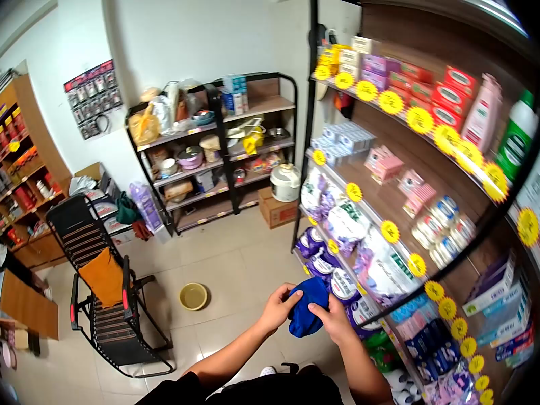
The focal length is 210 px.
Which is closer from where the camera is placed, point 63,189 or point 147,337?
point 147,337

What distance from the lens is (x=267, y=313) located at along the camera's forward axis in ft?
1.378

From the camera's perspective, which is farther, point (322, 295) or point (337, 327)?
point (322, 295)

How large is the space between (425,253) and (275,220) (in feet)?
5.006

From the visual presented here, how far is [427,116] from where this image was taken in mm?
408

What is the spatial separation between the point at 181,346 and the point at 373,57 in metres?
2.092

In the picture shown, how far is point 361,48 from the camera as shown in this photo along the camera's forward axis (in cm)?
58.5

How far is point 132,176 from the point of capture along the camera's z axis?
1.491 meters

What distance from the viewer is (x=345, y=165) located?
968 mm

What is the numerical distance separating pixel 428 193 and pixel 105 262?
76.47 inches

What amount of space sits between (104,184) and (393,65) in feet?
7.354

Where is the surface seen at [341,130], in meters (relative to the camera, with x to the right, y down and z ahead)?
(0.374, -0.372, 0.986)

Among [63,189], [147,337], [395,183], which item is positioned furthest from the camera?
[63,189]

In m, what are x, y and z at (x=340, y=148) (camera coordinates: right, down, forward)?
(0.353, -0.264, 0.962)

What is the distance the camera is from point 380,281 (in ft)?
2.754

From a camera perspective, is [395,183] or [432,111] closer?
[432,111]

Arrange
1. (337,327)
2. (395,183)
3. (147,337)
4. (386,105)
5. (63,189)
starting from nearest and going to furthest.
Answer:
(337,327) → (386,105) → (395,183) → (147,337) → (63,189)

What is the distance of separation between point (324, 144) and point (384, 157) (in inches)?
12.50

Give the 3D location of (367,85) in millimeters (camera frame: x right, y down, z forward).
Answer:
(337, -394, 564)

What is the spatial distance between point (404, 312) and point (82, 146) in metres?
3.398

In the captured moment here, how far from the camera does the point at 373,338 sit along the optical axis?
3.824 feet

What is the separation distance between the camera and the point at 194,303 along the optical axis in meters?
1.516

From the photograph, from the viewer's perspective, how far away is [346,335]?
37.3 centimetres
